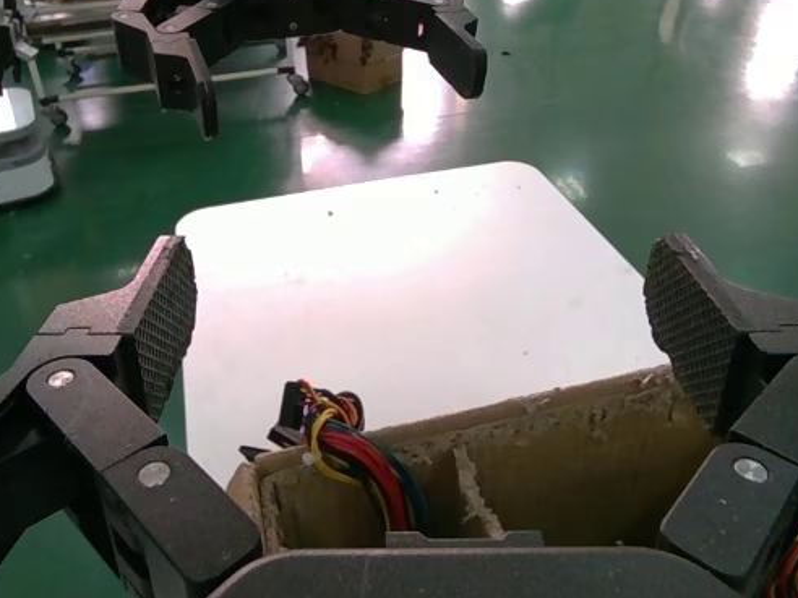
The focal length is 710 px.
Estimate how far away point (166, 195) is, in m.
2.492
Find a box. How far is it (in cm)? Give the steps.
Position in the image: (352, 64)
Endpoints: (306, 51), (400, 75)
Apparent span = sqrt((400 - 306)^2 + (75 - 51)^2) = 97 px
Actual span: about 48.2 cm
Distance from the camera = focal length * actual span / apparent span = 710 * 48.2 / 97 = 352.8 cm
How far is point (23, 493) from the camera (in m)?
0.096
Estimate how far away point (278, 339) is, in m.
0.766
